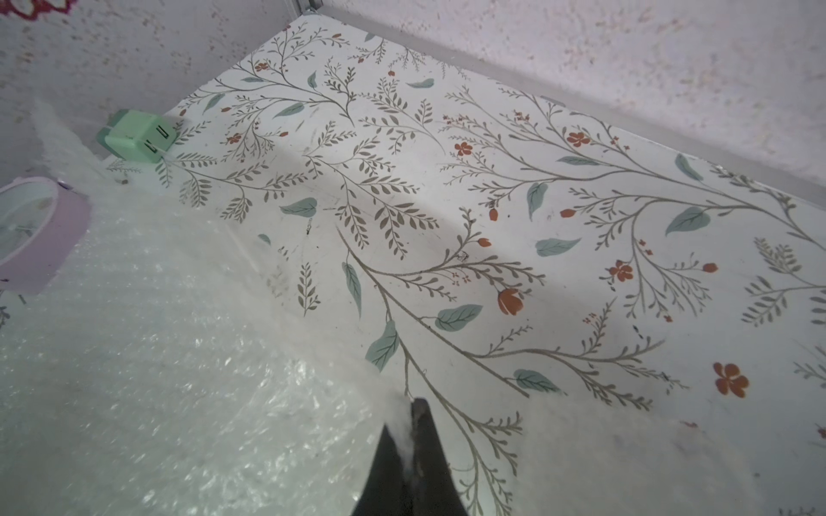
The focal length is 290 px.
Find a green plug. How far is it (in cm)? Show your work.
Pixel: (137, 136)
Edge pixels: (119, 157), (154, 114)
Size in the image = sqrt((154 - 119)^2 + (157 - 114)^2) = 55 px
Actual size: about 5.1 cm
Distance from the camera = focal length * actual size / size in the image = 290 * 5.1 / 55 = 26.9 cm
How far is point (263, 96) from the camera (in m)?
0.308
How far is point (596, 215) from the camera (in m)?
0.207
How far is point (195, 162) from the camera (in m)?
0.274
